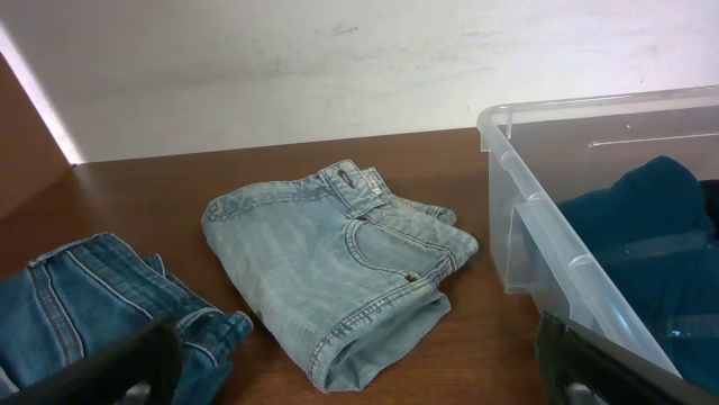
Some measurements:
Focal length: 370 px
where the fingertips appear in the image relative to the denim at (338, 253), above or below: Below.
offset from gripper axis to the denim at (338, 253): Left 2.0 cm, down 11.5 cm.
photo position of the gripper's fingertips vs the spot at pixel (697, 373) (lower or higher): Higher.
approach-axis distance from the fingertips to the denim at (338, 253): 20.8 cm.
